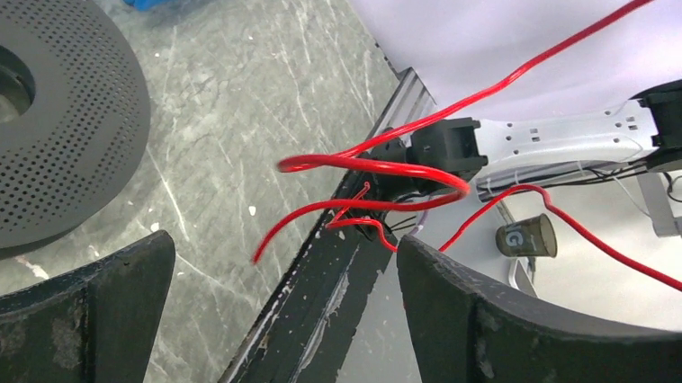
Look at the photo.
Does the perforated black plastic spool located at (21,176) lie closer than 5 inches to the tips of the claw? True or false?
False
